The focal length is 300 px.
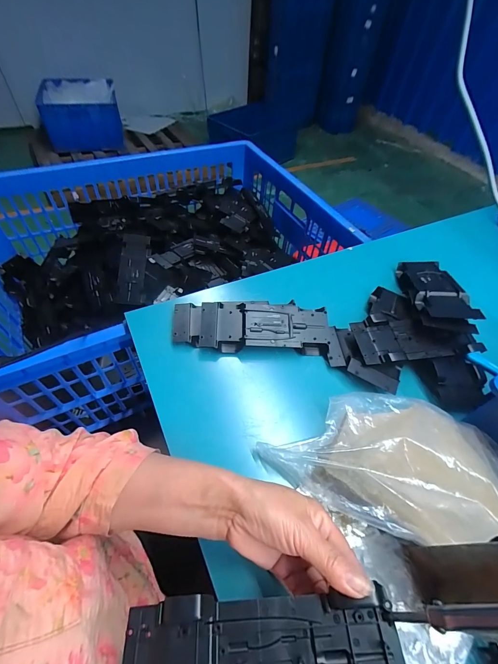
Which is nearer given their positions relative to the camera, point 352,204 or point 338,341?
point 338,341

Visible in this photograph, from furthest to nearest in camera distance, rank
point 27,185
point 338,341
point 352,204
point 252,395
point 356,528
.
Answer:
point 352,204
point 27,185
point 338,341
point 252,395
point 356,528

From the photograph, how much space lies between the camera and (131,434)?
1.069ft

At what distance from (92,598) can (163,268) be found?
27.33 inches

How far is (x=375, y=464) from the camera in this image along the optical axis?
0.339 m

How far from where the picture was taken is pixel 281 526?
23.7 cm

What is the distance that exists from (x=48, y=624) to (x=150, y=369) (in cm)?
26.7

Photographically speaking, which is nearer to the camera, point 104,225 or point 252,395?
point 252,395

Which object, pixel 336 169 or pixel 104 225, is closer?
pixel 104 225

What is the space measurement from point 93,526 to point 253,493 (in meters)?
0.155

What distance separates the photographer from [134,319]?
0.473 metres

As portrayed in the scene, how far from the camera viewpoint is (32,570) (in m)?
0.215

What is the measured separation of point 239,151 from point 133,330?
2.396 feet

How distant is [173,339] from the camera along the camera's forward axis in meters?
0.450

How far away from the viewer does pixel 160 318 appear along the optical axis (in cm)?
47.2

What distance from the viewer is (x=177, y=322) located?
0.460m

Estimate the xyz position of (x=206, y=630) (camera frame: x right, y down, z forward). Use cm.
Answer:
(-3.1, 21.8, 22.6)

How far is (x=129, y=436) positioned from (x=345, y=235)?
0.641 meters

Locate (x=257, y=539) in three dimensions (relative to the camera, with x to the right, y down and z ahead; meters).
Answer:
(0.007, 0.167, 0.246)

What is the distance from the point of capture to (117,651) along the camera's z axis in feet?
0.891

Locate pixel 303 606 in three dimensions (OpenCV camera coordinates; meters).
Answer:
(0.041, 0.205, 0.229)

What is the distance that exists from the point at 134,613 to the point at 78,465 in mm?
124

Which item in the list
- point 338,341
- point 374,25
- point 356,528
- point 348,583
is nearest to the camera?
point 348,583
